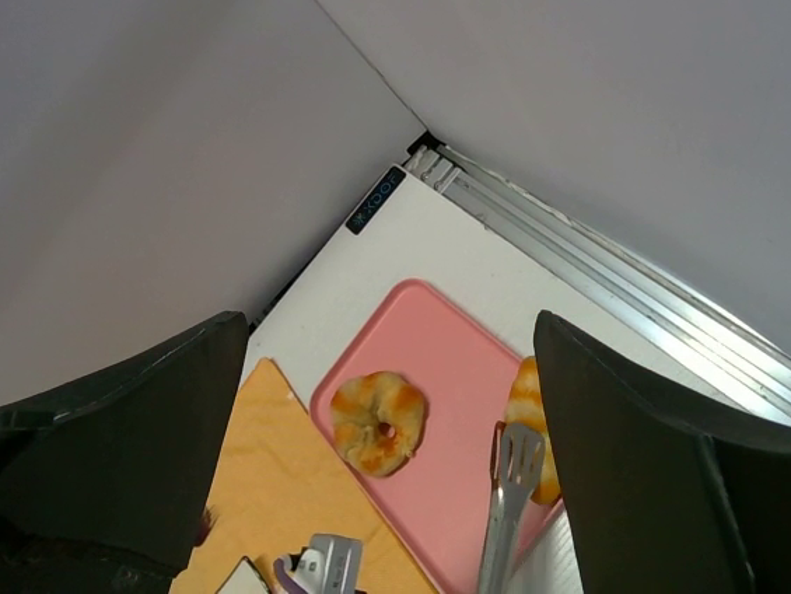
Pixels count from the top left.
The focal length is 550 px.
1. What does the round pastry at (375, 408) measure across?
About 10.2 centimetres
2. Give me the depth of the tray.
About 65.1 centimetres
